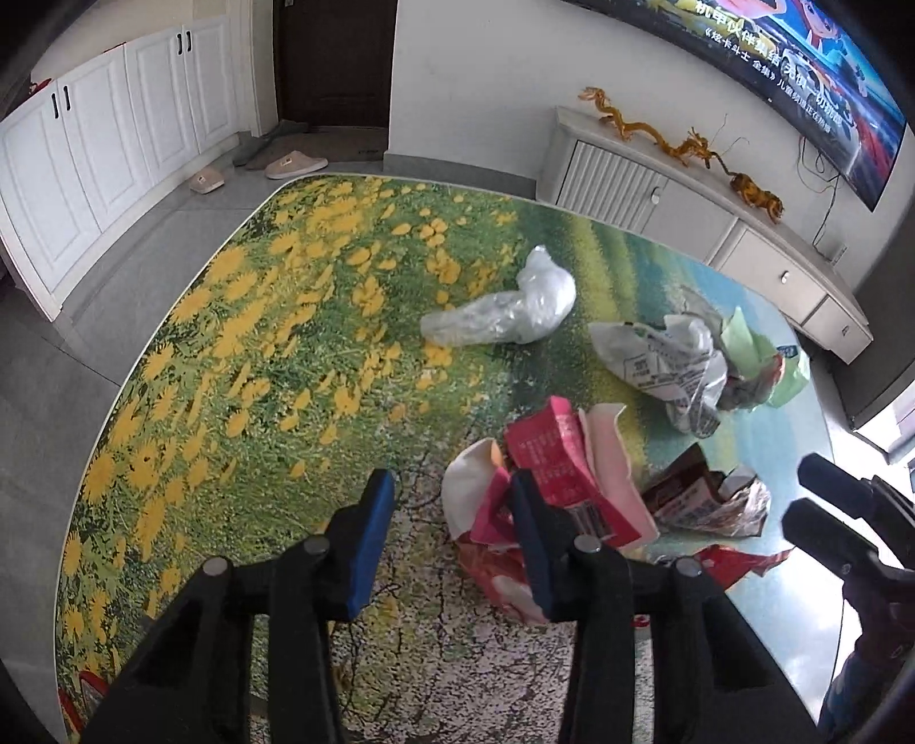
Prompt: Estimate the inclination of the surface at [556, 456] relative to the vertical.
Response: about 38°

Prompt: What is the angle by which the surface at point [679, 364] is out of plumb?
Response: about 60°

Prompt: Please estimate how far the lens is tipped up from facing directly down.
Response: about 34°

